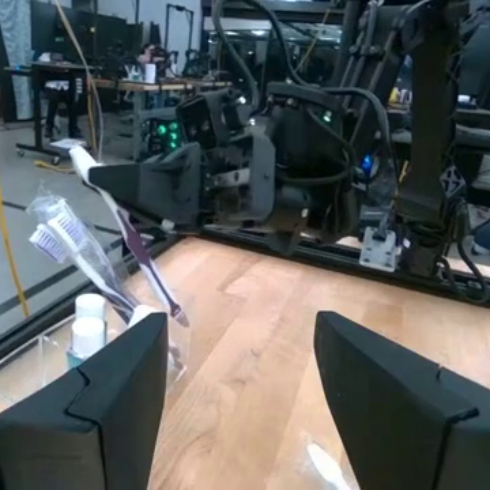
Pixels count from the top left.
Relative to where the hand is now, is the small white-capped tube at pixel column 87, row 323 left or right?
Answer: left
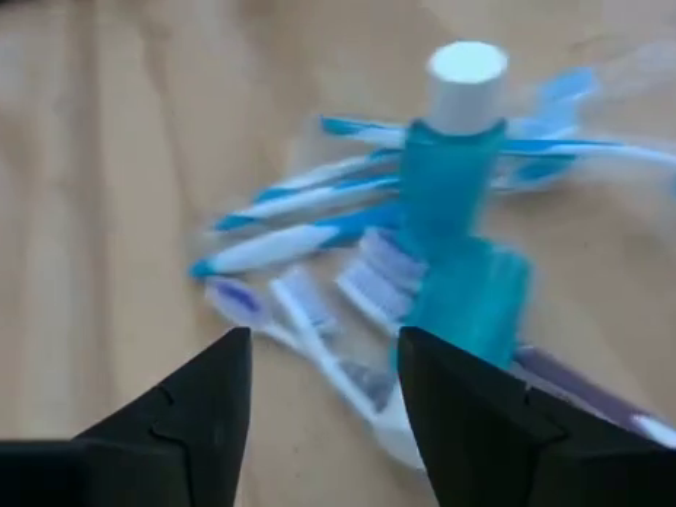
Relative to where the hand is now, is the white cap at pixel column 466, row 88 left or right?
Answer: right
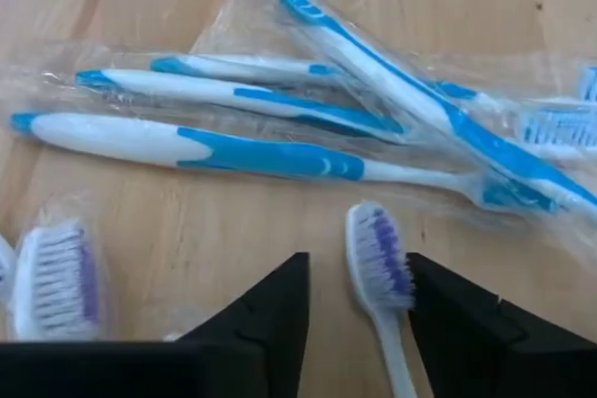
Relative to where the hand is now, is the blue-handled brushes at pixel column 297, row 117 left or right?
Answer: left
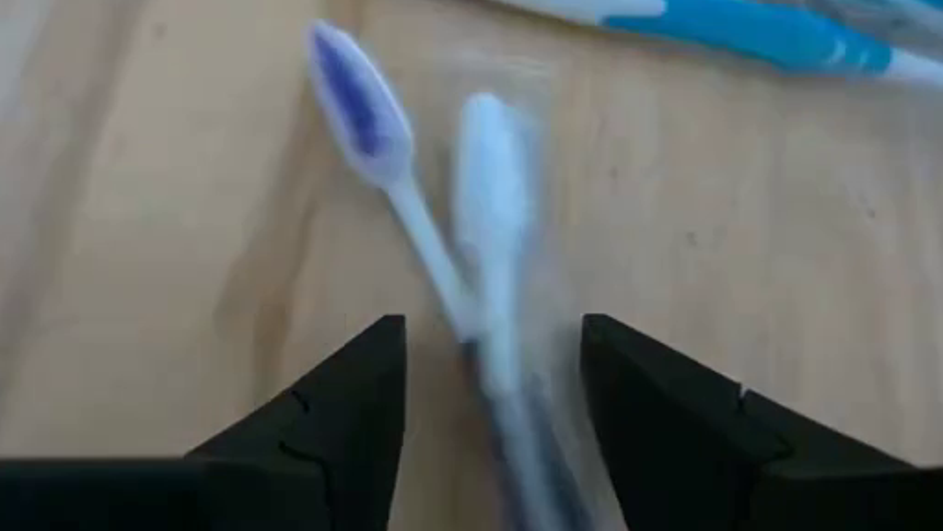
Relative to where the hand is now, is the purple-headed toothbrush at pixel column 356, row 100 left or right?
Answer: left
